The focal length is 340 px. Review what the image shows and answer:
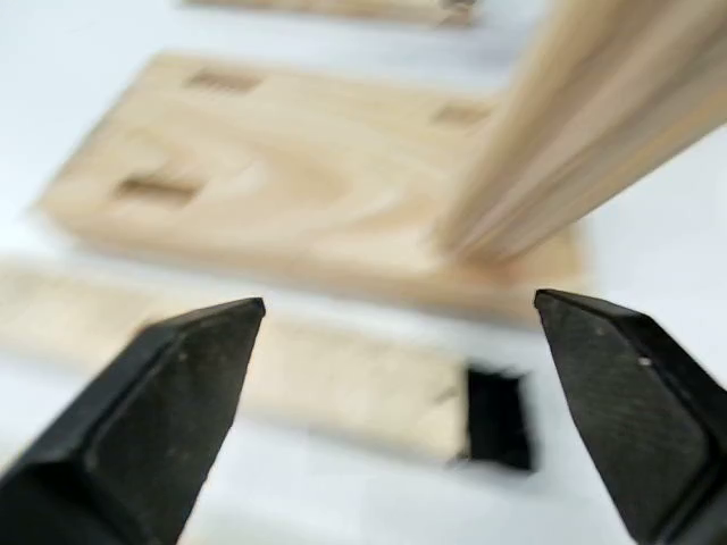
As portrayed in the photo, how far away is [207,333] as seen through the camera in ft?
0.231

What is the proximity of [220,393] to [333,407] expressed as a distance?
5.4 cm

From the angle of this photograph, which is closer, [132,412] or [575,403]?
[132,412]

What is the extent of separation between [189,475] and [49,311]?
134 millimetres

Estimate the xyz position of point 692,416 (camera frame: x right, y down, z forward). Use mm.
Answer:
(46, 19, 51)

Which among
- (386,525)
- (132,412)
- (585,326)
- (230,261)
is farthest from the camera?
(230,261)

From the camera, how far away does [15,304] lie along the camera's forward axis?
0.146m

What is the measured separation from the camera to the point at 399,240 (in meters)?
0.152

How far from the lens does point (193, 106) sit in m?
0.188

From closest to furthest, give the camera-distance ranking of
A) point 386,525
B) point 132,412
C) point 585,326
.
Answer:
point 132,412, point 585,326, point 386,525

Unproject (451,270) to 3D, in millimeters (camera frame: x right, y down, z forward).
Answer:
(29, -8, 145)

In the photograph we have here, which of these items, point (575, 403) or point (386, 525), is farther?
point (386, 525)

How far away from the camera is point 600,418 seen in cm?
7.1

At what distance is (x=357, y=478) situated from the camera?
0.123 m

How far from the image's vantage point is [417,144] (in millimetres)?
179

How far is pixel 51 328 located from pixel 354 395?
0.130 m

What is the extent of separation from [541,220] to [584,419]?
0.205 ft

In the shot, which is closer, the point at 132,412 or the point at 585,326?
the point at 132,412

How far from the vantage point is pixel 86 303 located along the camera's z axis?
148 mm

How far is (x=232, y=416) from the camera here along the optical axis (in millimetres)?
82

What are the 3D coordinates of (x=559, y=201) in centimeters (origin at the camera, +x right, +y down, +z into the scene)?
(5.1, -2.6, 10.1)

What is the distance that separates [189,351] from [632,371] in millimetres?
81

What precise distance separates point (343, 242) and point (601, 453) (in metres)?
0.115
